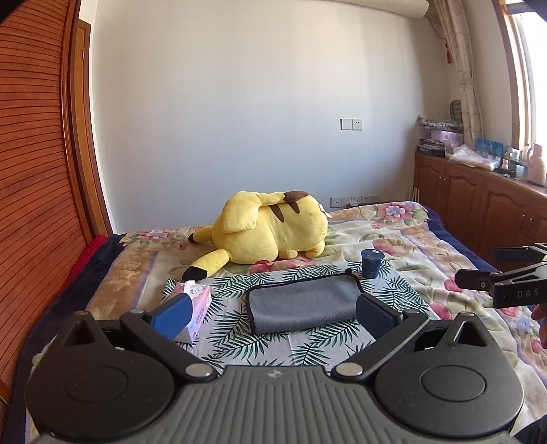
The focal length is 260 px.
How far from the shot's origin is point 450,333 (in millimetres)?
71

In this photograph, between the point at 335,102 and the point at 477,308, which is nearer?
the point at 477,308

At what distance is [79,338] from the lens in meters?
0.07

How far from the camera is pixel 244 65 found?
141.7 cm

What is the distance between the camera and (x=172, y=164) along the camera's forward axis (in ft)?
5.40

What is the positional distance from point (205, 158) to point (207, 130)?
201 millimetres

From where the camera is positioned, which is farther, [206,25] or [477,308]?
[206,25]

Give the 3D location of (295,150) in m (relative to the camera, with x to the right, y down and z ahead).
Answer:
(0.131, -0.603, 1.702)

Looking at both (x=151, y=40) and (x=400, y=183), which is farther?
(x=400, y=183)

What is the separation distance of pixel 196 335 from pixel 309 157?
4.951ft

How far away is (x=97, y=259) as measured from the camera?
2.429 ft

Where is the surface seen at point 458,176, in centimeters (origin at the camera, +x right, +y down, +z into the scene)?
(119.2, -39.4, 131.8)

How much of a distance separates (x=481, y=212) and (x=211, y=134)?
1.81m

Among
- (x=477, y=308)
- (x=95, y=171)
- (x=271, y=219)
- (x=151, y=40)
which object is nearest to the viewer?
(x=477, y=308)

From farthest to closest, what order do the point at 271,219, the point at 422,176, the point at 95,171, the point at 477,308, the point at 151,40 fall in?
the point at 422,176 > the point at 95,171 > the point at 151,40 > the point at 271,219 > the point at 477,308

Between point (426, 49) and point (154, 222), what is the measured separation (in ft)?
8.71

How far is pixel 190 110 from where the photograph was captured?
150.4 cm

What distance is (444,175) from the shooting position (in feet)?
4.81

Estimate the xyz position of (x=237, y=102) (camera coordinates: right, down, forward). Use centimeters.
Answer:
(-26.4, -89.5, 152.3)

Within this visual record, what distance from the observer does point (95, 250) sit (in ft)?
2.54

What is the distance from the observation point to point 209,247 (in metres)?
0.94

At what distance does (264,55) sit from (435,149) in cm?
138.8

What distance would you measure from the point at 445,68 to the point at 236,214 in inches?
87.39
